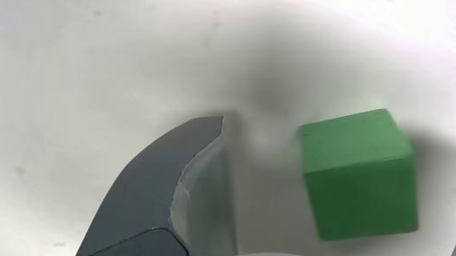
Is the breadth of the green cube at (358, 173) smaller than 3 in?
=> Yes
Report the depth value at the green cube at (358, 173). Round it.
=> 0.13 m
